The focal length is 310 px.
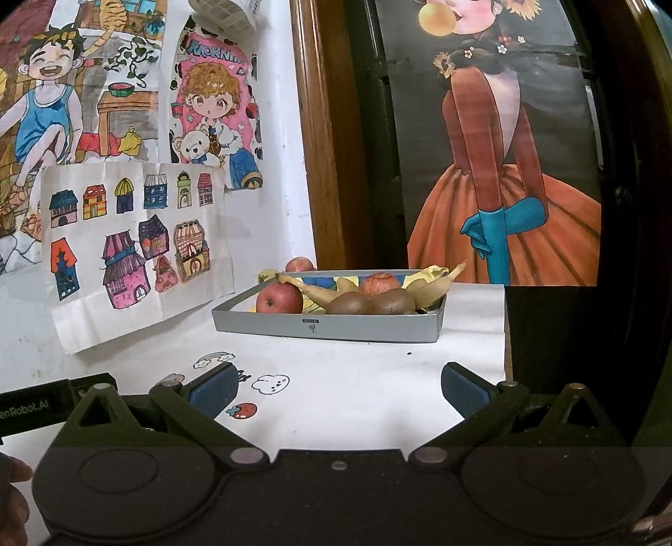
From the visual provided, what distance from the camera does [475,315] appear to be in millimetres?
445

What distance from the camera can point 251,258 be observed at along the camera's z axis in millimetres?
670

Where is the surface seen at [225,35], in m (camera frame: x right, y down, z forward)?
(-0.255, -0.573, 0.501)

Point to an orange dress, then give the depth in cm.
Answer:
(504, 167), 72.4 cm

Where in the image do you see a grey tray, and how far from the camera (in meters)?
[269,324], 0.444 meters

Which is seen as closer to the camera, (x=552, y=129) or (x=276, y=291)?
(x=276, y=291)

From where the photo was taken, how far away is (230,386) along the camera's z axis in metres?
0.12

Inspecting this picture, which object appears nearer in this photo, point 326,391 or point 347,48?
point 326,391

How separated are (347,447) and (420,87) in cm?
89.8

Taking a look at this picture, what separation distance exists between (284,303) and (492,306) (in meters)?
0.33

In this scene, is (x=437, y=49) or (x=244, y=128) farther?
(x=437, y=49)

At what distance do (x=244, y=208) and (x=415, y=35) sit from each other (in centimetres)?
72.3

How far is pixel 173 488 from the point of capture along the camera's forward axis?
4.1 centimetres

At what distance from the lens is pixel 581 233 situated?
68.2cm

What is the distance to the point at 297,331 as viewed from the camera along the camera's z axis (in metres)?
0.43

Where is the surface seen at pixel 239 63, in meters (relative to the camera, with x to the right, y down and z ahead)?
(-0.227, -0.517, 0.557)

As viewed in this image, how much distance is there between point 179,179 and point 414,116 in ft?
2.13

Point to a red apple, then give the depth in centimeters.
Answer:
(279, 297), 44.2 centimeters

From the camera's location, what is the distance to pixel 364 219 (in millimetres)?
856

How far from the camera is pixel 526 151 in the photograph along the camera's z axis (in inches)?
26.97
